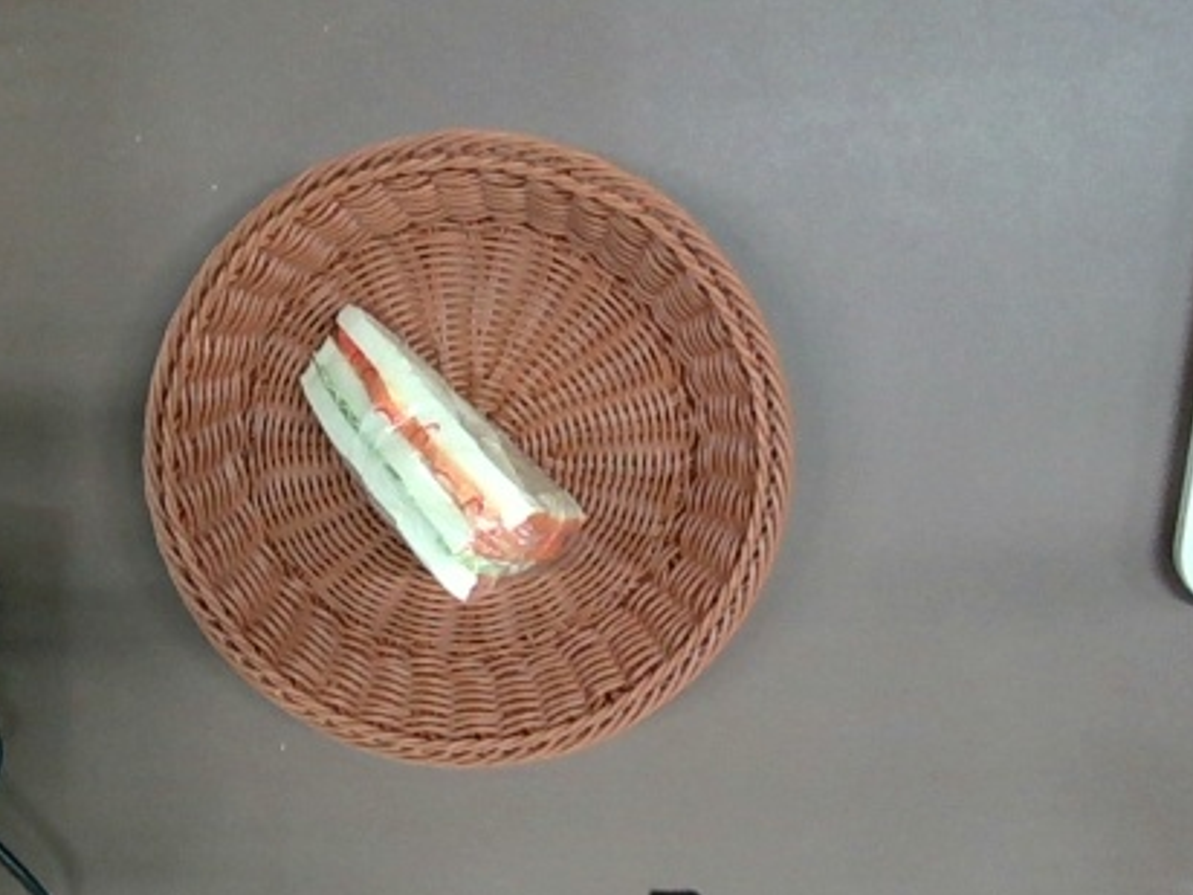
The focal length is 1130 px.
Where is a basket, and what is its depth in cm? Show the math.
Location: (247, 595)
Opposite edges: (143, 450), (791, 450)
Size in pixels = 791 - 143 = 648 px
Real size ~ 29.5 cm
Distance from the camera = focal length * real size / size in pixels = 1130 * 29.5 / 648 = 51.4 cm
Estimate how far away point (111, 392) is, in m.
0.563
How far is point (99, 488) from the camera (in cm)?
57.3
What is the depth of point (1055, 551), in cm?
57.4
